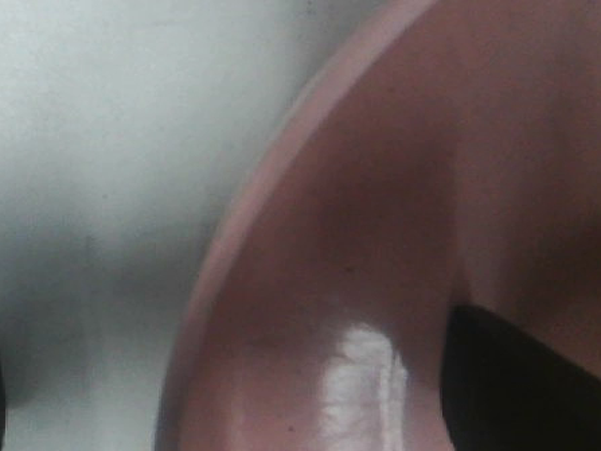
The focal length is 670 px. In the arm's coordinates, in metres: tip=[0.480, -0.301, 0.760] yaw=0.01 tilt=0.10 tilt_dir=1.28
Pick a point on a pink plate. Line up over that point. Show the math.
Pink plate: pixel (317, 121)
Spot straight below the gripper: (211, 365)
Gap right in the image: about 0.014 m
Gap up in the image: about 0.046 m
Image right, in the arm's axes = (cos(yaw), sin(yaw)) = (cos(0.01), sin(0.01)) = (1.000, 0.010)
Image up, in the arm's axes = (-sin(yaw), cos(yaw)) = (-0.010, 1.000)
Move = gap right * image right + gap up * image up = 0.014 * (1.000, 0.010) + 0.046 * (-0.010, 1.000) = (0.014, 0.046) m
Target = tip + move = (0.480, -0.301) + (0.014, 0.046) = (0.494, -0.255) m
Distance to move = sqrt(0.014^2 + 0.046^2) = 0.048 m
Lined up to begin with (within 0.02 m)? 0.048 >= 0.02, so no
